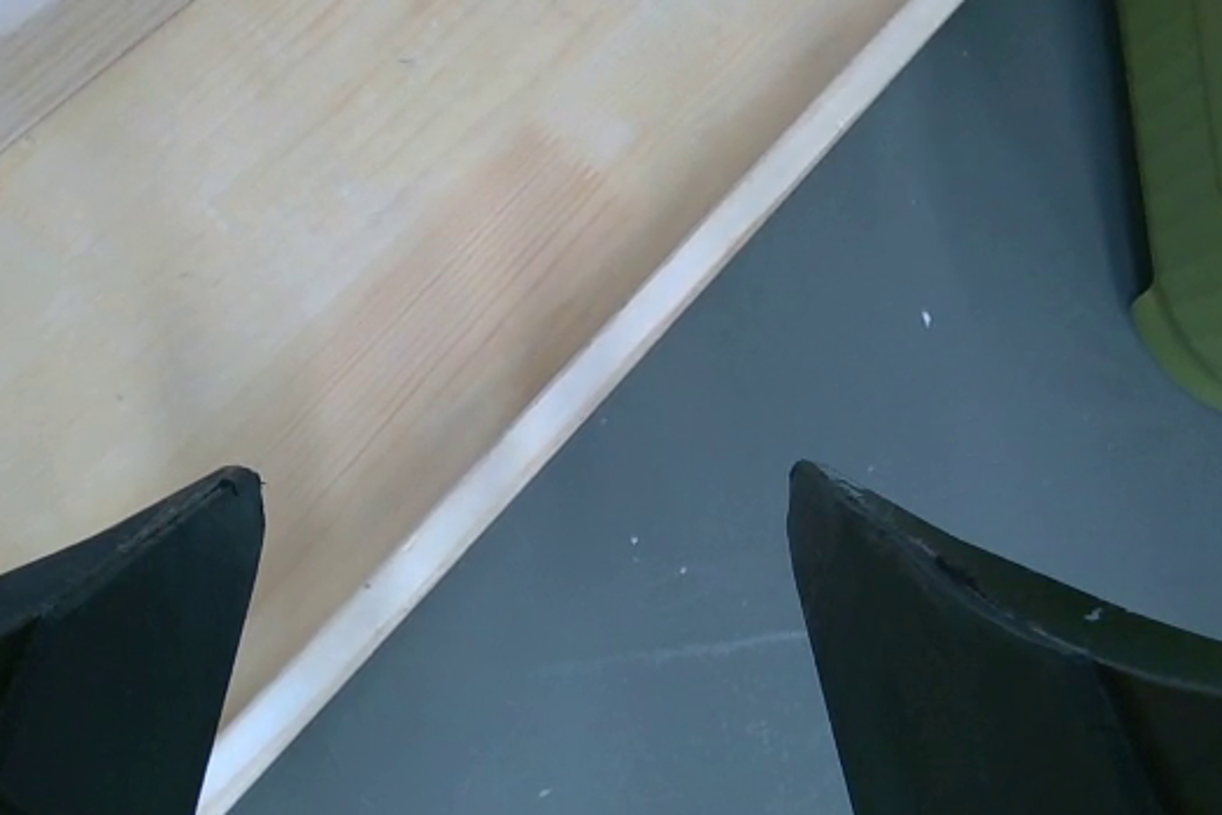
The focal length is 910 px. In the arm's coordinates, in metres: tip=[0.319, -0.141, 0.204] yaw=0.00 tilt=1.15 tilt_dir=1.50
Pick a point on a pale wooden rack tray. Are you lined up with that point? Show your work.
Pale wooden rack tray: at (334, 168)
Going straight down, the gripper lands at: (455, 551)
Offset right in the image ≈ -0.047 m
Offset up in the image ≈ 0.146 m
Image right, in the arm's axes = (cos(yaw), sin(yaw)) = (cos(0.00), sin(0.00)) = (1.000, 0.000)
Image up, in the arm's axes = (-sin(yaw), cos(yaw)) = (0.000, 1.000)
Move = offset right * image right + offset up * image up = -0.047 * (1.000, 0.000) + 0.146 * (0.000, 1.000) = (-0.047, 0.146) m
New position = tip + move = (0.319, -0.141) + (-0.047, 0.146) = (0.272, 0.005) m
Distance to move = sqrt((-0.047)^2 + 0.146^2) = 0.153 m
Lined up (within 0.02 m)? 0.153 >= 0.02, so no
